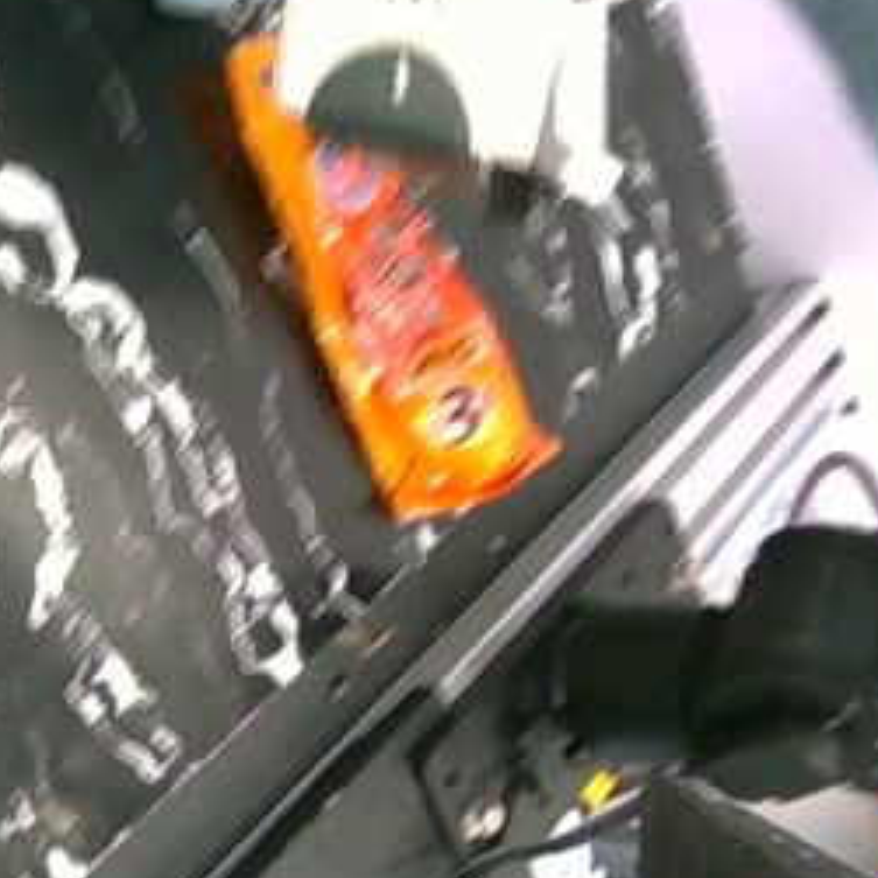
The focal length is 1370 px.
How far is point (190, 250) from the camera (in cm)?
42.4
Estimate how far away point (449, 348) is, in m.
0.470
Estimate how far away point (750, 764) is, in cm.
45.5
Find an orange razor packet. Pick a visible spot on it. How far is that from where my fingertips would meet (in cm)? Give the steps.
Where the fingertips would meet: at (246, 809), depth ~ 14.9 cm
Orange razor packet: at (411, 341), depth ~ 46.3 cm
Ahead = object depth - fingertip depth = 46.3 - 14.9 = 31.4 cm
Right of the fingertips ~ 5.2 cm
Down from the fingertips ~ -11.8 cm
Straight-line distance = sqrt(ahead**2 + right**2 + down**2) = sqrt(31.4**2 + 5.2**2 + (-11.8)**2) = 33.9 cm
